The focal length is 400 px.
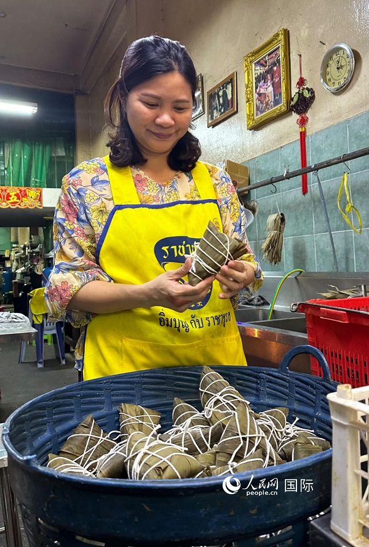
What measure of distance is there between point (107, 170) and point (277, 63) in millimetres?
2135

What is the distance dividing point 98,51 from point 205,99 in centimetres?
329

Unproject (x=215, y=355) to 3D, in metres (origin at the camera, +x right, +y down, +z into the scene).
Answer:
(0.08, 0.22, 1.07)

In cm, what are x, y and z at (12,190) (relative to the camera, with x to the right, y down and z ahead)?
(-259, -126, 609)

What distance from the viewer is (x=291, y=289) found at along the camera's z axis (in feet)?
8.32

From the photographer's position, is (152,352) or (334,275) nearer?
(152,352)

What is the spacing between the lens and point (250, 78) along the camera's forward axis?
119 inches

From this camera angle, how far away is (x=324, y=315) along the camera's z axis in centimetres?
109

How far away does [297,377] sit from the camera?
2.80 ft

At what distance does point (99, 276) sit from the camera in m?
1.02

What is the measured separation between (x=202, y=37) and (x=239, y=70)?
30.4 inches

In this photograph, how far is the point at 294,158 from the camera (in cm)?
262

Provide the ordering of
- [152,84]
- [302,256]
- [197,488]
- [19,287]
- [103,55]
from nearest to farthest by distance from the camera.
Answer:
[197,488] → [152,84] → [302,256] → [103,55] → [19,287]

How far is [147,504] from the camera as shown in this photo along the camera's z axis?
0.42 meters

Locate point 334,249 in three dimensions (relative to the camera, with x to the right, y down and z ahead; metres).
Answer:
(0.87, -0.14, 2.33)

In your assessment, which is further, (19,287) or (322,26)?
(19,287)

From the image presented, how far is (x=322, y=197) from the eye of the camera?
238 cm

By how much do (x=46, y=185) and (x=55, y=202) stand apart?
1476mm

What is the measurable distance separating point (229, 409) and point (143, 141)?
74 cm

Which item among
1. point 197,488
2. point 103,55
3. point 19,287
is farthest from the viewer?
point 19,287

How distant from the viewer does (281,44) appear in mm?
2656

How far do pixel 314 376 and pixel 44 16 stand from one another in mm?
6088
